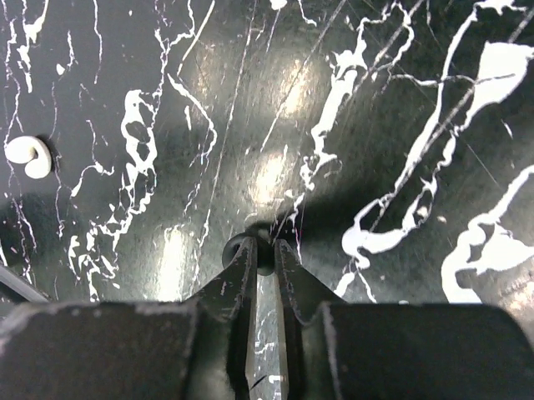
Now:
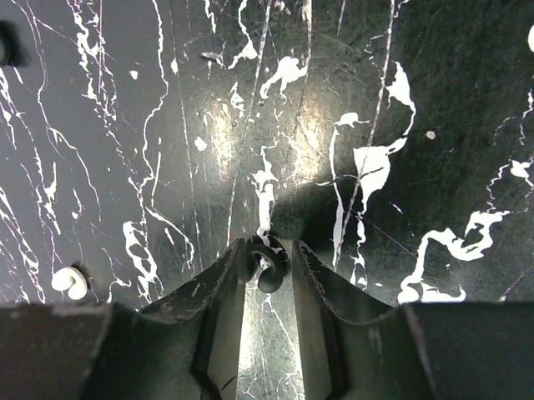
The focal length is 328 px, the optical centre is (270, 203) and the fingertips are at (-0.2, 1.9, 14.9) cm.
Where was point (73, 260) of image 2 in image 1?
[41, 129]
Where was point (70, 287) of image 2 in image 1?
[28, 162]
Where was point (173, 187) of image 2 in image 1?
[217, 54]
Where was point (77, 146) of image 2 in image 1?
out of view
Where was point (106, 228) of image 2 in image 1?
[101, 94]
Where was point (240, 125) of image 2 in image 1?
out of view
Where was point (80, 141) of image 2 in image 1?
out of view
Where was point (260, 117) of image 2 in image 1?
out of view
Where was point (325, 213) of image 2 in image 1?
[412, 121]
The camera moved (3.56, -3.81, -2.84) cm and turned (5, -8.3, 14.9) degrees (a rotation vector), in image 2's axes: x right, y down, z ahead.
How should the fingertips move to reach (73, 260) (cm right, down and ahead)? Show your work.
Same point in image 1: (41, 129)
Lens distortion: small
Corrected for the turn = (41, 129) rotated by (-5, 8.3, -14.9) degrees = (100, 213)
Disparity in y = 213 - 260 = -47 px
Pixels from centre = 213 - 203 = 10 px
Depth = (focal length * move down - pixels from centre * move ahead) / disparity = (328 * (-3.81) - 10 * (-2.84)) / (-47) = (-1249.68 - (-28.4)) / (-47) = -1221.28 / (-47) = 26.0 cm
Right of the camera ≈ -15.8 cm
Down from the camera ≈ 4.6 cm
Offset = (right, down, depth) - fingertips = (-15.8, 4.6, 26.0) - (-0.2, 1.9, 14.9) = (-15.6, 2.7, 11.1) cm
Between the fingers? no
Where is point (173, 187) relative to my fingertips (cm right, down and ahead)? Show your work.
Same point in image 1: (217, 54)
Lens distortion: small
Corrected for the turn = (217, 54) rotated by (-5, 8.3, -14.9) degrees = (235, 101)
Disparity in y = 101 - 187 = -86 px
Pixels from centre = 101 - 203 = -102 px
Depth = (focal length * move down - pixels from centre * move ahead) / disparity = (328 * (-3.81) - (-102) * (-2.84)) / (-86) = (-1249.68 - 289.68) / (-86) = -1539.36 / (-86) = 17.9 cm
Right of the camera = (x - centre x) * depth / focal length = (173 - 270) * 17.9 / 328 = -5.3 cm
Down from the camera = (y - centre y) * depth / focal length = (187 - 203) * 17.9 / 328 = -0.9 cm
Offset = (right, down, depth) - fingertips = (-5.3, -0.9, 17.9) - (-0.2, 1.9, 14.9) = (-5.1, -2.8, 3.0) cm
Between the fingers? no
